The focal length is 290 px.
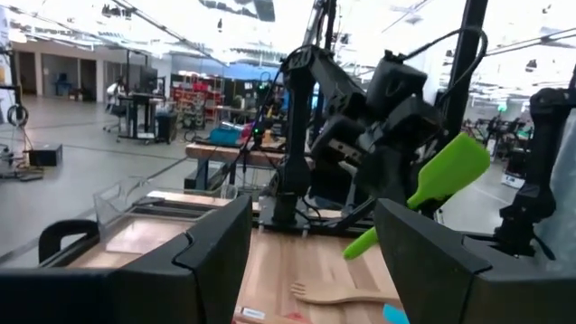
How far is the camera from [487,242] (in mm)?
754

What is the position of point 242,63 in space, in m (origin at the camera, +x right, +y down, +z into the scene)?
(-0.781, -1.702, 5.088)

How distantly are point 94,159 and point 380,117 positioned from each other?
4938 millimetres

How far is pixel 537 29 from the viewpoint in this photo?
3752 millimetres

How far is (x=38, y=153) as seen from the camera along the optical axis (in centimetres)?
374.8

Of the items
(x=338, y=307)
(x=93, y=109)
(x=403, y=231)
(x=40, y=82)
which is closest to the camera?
(x=403, y=231)

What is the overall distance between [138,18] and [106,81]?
1.327 metres

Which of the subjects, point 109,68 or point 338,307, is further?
point 109,68

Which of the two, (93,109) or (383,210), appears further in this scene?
(93,109)

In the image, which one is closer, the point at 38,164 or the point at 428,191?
the point at 428,191

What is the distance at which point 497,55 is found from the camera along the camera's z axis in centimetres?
392.9

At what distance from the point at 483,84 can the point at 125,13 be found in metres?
5.778

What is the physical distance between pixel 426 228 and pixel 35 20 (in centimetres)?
696.6

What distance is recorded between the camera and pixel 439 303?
6.9cm

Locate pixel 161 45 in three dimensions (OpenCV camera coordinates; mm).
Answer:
(-2221, -2042, 5136)

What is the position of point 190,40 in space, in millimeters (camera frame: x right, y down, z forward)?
(-1677, -2092, 5032)

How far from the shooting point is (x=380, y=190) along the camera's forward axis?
328mm

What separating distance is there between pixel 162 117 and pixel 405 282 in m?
5.640

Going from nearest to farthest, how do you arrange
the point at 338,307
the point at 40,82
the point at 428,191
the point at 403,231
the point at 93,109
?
the point at 403,231 → the point at 428,191 → the point at 338,307 → the point at 40,82 → the point at 93,109

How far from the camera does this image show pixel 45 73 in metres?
5.176

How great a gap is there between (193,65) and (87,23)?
192.4cm

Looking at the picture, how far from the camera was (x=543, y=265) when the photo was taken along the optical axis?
74.0 centimetres

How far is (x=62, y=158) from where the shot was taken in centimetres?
413.0
